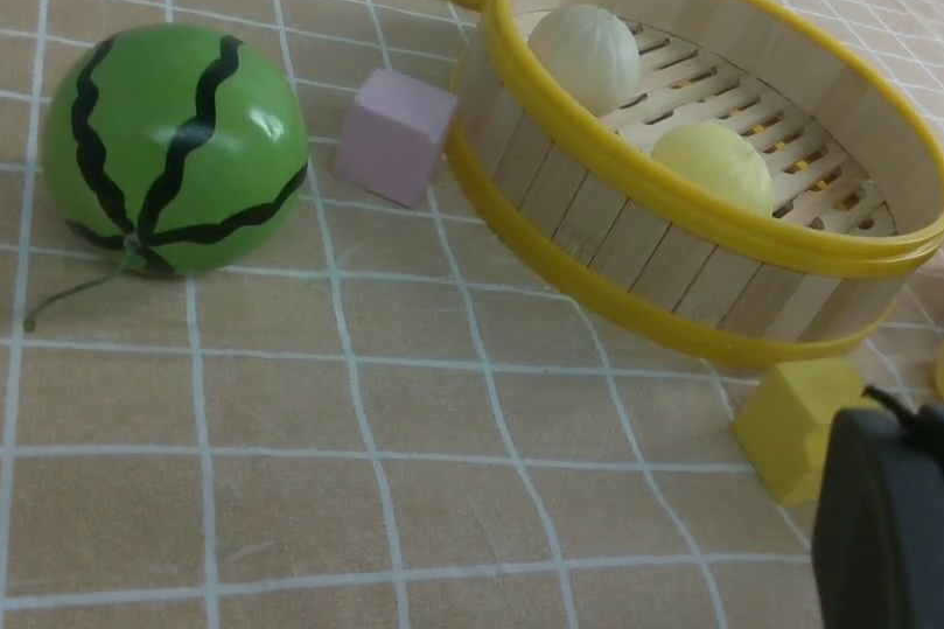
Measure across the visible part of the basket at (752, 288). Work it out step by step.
True size ≈ 19.5 cm
Edge pixels: (472, 38), (906, 281)
Size in the image = √((906 - 472)² + (281 - 38)²) = 497 px
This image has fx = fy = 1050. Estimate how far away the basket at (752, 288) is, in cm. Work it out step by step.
Distance = focal length · true size / size in the image = 1050 · 19.5 / 497 = 41.2 cm
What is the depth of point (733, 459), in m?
0.368
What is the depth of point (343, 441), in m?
0.307
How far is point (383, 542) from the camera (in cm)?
28.6
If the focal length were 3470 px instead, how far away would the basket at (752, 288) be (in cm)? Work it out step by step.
Distance = focal length · true size / size in the image = 3470 · 19.5 / 497 = 136.1 cm
